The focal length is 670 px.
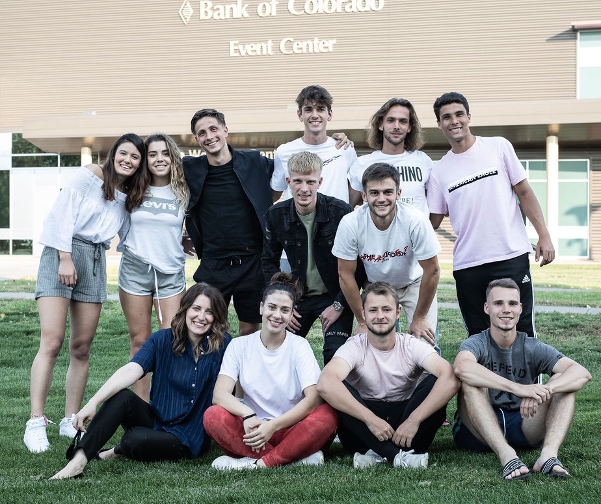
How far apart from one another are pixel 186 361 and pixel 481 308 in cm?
218

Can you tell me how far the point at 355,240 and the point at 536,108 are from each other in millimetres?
18385

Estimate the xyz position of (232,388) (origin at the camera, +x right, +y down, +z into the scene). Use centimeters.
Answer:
(-45, 91, 442)

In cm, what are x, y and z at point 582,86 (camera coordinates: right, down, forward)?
(1020, -600, 2394)

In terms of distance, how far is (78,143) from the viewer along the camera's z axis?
2531 centimetres

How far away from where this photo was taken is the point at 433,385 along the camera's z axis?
4260 mm

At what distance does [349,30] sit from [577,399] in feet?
71.6

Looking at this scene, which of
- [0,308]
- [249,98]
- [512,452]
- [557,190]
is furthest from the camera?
[249,98]

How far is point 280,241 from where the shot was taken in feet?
16.6

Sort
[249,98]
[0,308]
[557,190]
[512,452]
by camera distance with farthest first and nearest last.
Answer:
[249,98]
[557,190]
[0,308]
[512,452]

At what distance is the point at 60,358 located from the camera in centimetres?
878

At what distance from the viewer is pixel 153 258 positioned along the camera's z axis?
515cm

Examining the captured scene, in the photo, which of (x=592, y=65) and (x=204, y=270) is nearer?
(x=204, y=270)

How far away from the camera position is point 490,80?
24667 millimetres

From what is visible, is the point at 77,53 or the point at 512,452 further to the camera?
the point at 77,53

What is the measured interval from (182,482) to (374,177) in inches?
88.8

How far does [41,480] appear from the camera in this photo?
3929 mm

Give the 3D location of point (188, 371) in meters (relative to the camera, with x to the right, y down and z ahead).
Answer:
(-0.76, 0.81, 4.54)

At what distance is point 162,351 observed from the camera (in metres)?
4.55

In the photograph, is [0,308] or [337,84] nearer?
[0,308]

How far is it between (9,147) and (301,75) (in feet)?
39.3

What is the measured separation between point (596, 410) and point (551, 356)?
1.84 metres

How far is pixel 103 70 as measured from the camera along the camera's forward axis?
27.6 m
